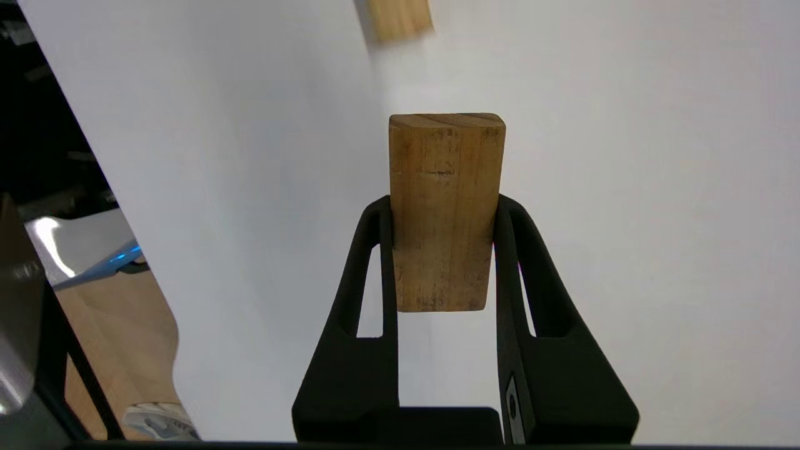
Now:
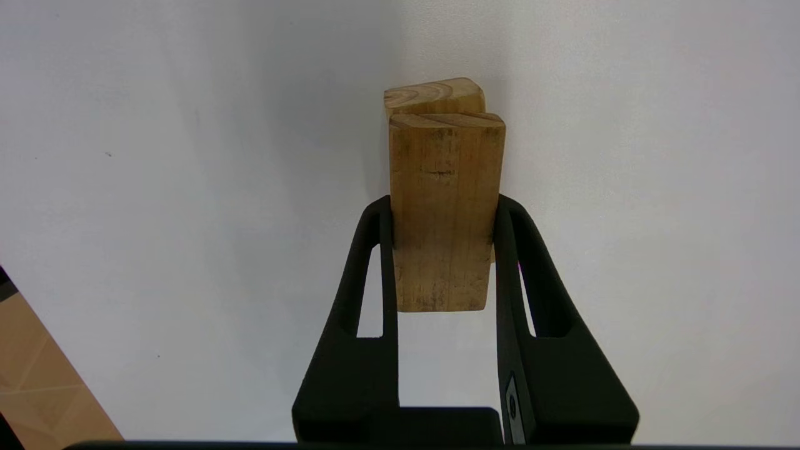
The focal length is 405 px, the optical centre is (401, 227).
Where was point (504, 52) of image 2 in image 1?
out of view
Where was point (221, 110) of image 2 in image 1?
out of view
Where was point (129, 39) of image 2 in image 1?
out of view
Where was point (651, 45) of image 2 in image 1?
out of view
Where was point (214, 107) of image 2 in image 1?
out of view
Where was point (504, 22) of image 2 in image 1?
out of view
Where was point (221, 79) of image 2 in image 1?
out of view
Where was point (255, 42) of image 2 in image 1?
out of view
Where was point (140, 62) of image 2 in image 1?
out of view
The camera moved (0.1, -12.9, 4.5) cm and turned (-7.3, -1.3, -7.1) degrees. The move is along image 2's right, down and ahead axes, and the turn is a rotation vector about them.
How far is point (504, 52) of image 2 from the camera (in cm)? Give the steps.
In image 1: out of view, so can't triangulate
Depth ≈ 14.5 cm
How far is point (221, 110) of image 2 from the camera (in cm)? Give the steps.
In image 1: out of view, so can't triangulate
Depth ≈ 15.4 cm
